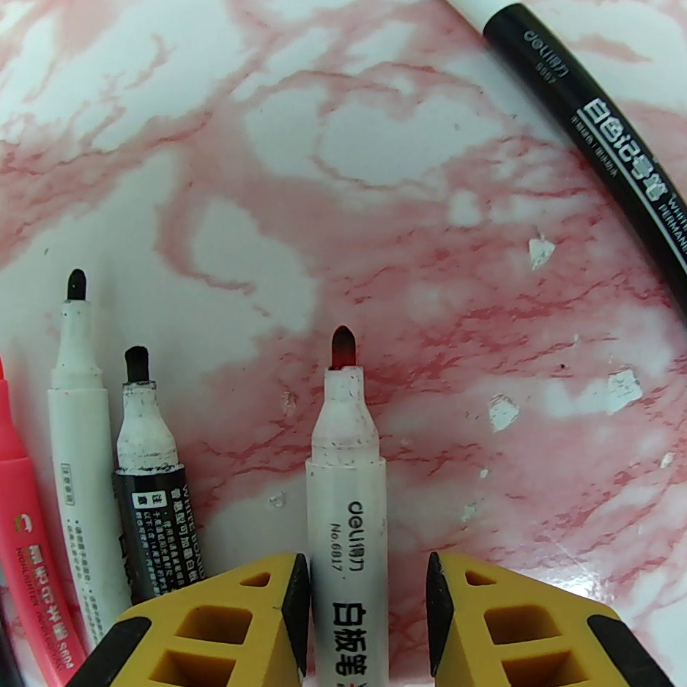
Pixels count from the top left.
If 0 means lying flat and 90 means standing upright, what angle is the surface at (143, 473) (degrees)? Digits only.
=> 17
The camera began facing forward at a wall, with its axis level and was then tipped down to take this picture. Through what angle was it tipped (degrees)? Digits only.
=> 86
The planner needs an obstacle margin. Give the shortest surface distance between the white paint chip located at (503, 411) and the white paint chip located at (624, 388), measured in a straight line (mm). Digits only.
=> 22
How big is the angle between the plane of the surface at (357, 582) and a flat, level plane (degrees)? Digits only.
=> 12
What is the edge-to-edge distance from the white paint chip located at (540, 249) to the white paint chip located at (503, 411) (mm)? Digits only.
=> 28
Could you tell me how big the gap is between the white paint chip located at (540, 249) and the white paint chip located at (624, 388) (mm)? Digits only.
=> 30
